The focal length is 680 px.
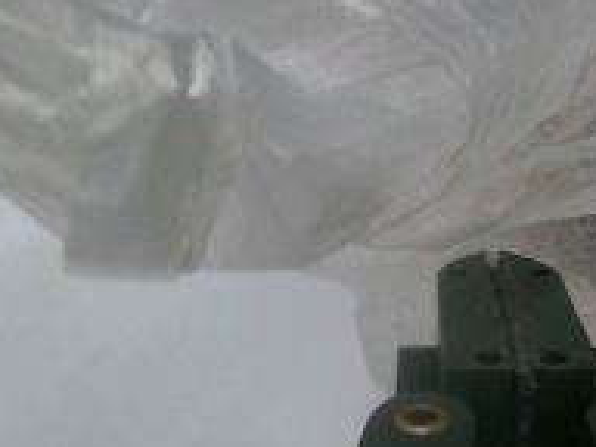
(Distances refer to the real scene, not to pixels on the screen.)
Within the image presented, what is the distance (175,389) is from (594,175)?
17.2cm

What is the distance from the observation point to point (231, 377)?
9.81 inches

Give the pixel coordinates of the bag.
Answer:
[547,128]

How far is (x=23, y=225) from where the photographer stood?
0.330 metres

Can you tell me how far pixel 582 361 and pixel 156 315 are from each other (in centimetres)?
22.1

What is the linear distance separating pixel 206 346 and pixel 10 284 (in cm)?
9.1

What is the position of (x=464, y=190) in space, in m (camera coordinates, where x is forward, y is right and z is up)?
(0.131, 0.033, 0.007)

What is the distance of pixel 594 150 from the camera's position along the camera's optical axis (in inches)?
4.99

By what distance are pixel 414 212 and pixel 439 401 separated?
6.5cm

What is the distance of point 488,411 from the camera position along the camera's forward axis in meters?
0.077

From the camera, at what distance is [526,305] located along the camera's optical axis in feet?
0.293

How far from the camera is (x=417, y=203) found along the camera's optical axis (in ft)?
0.435

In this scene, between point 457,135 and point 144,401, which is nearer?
point 457,135

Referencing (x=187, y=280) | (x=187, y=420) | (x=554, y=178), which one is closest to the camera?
(x=554, y=178)

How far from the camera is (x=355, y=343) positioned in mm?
256

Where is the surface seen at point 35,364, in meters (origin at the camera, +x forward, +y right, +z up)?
(0.263, -0.093, -0.052)

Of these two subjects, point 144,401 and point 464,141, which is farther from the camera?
point 144,401

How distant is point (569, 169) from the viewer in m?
0.127
